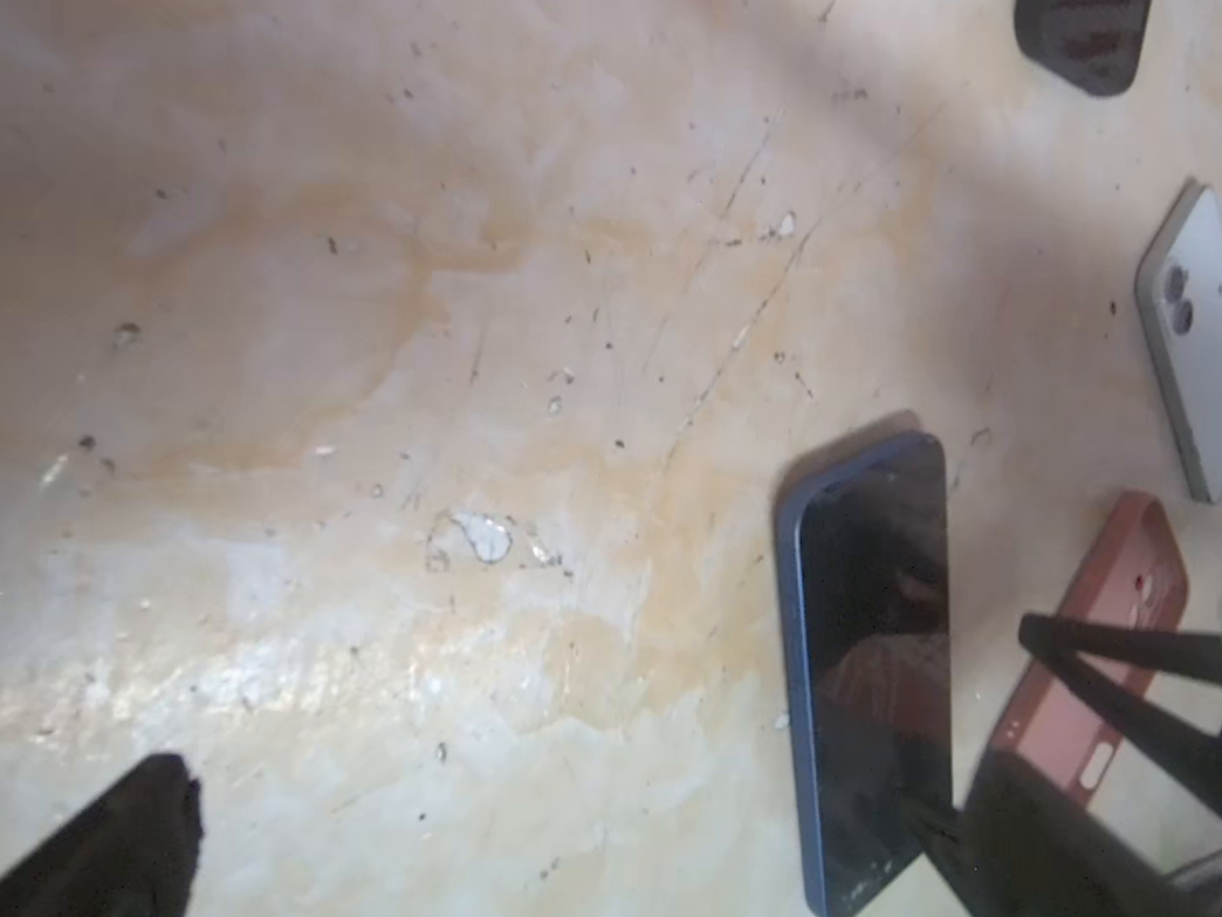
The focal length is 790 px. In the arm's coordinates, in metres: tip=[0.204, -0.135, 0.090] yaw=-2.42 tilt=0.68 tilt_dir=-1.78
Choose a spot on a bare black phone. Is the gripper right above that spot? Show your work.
Bare black phone: pixel (863, 513)
Spot straight below the gripper: (346, 583)
Gap right in the image ~ 0.157 m
Gap up in the image ~ -0.008 m, ignoring height (the point only appears above the landing spot because of the viewpoint)
Image right, in the arm's axes = (cos(yaw), sin(yaw)) = (cos(-2.42), sin(-2.42)) = (-0.751, -0.661)
Image up, in the arm's axes = (-sin(yaw), cos(yaw)) = (0.661, -0.751)
Move = gap right * image right + gap up * image up = 0.157 * (-0.751, -0.661) + (-0.008) * (0.661, -0.751) = (-0.123, -0.098) m
Target = tip + move = (0.204, -0.135) + (-0.123, -0.098) = (0.081, -0.233) m
Length of the move = sqrt((-0.123)**2 + (-0.098)**2) = 0.157 m
Lined up (within 0.02 m)? 0.157 >= 0.02, so no
